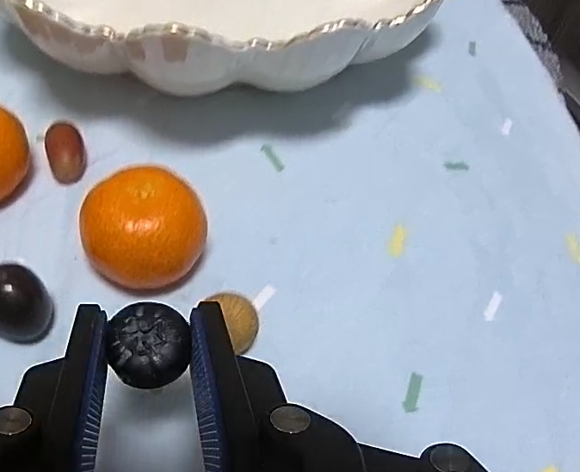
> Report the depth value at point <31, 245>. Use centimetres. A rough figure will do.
19
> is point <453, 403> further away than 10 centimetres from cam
Yes
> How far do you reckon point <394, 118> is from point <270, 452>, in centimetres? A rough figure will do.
21
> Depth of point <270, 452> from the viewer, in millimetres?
76
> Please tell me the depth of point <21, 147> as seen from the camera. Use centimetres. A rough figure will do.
19
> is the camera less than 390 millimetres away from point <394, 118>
Yes
